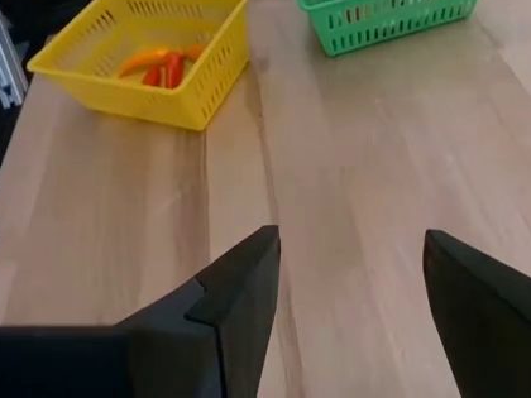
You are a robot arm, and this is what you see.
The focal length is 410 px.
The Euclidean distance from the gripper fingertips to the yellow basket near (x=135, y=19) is 37.6cm.
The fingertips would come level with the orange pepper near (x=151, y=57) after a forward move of 29.0cm.
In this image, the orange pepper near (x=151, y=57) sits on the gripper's left.
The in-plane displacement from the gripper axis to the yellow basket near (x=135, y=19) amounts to 18.5cm to the left and 5.6cm up.
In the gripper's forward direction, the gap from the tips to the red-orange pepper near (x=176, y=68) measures 26.9cm.
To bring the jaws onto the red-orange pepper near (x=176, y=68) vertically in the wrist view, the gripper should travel 1.5cm up.
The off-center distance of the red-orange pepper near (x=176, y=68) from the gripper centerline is 13.4cm to the left.
